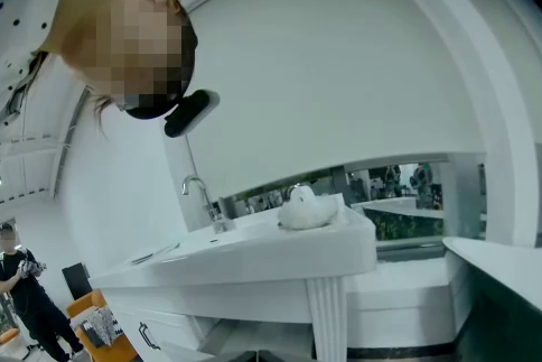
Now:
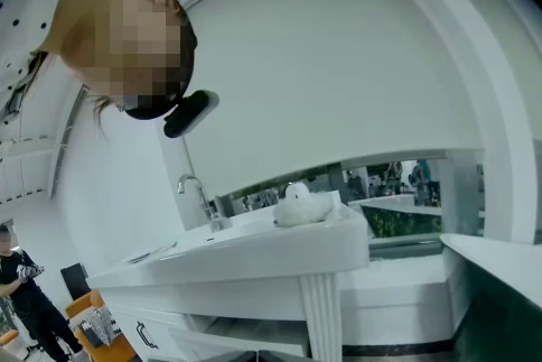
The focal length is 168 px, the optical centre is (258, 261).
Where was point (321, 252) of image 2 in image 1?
[330, 257]
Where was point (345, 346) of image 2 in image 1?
[349, 349]
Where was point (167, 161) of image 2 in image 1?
[170, 162]
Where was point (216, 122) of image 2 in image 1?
[220, 124]
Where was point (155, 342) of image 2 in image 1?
[157, 343]
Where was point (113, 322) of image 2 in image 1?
[115, 322]
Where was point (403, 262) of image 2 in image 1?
[405, 265]
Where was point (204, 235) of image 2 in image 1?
[207, 237]
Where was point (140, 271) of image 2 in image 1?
[143, 272]
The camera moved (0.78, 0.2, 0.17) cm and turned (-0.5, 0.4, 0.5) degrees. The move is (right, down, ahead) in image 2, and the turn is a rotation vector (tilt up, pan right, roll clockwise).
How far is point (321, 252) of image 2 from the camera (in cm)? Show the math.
Same point in image 1: (330, 257)
Lens distortion: small
Corrected for the turn = (330, 257) rotated by (0.5, -0.4, -0.5) degrees = (329, 255)
Parallax in x = 329 - 321 = 8 px, too small to triangulate
Depth: about 15.2 cm
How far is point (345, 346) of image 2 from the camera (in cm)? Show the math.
Same point in image 1: (349, 349)
Lens distortion: too large to triangulate
Depth: about 78.4 cm
